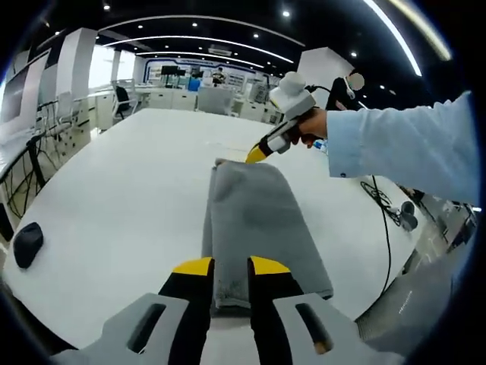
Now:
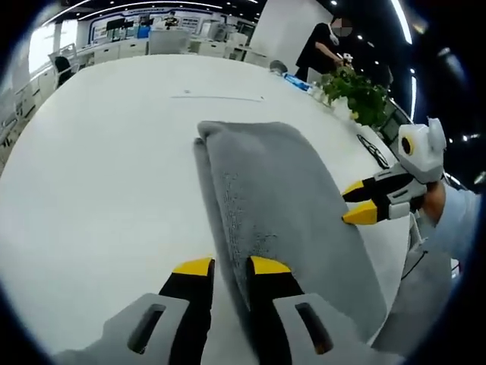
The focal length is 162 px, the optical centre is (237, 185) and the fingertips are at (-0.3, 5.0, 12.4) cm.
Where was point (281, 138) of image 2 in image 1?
[265, 171]
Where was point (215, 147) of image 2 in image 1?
[220, 172]
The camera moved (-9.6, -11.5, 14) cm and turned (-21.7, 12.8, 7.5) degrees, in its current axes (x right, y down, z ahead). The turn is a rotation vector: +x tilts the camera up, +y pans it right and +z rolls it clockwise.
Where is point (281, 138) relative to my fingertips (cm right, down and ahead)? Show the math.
In image 1: (265, 171)
Lens distortion: small
Without the rotation = (265, 171) rotated by (21.7, -12.8, -7.5) degrees = (223, 103)
Parallax in x = 223 - 281 = -58 px
Pixels from centre = 223 - 237 = -14 px
Depth = (focal length × move right - pixels from centre × move ahead) / parallax = (162 × (-9.6) - (-14) × 14) / (-58) = (-1555.2 - (-196)) / (-58) = -1359.2 / (-58) = 23.4 cm
Right of the camera ≈ 6.7 cm
Down from the camera ≈ -7.3 cm
Offset = (right, down, depth) - fingertips = (6.7, -7.3, 23.4) - (-0.3, 5.0, 12.4) = (7.0, -12.3, 11.0) cm
Would the fingertips close on that exact spot? no
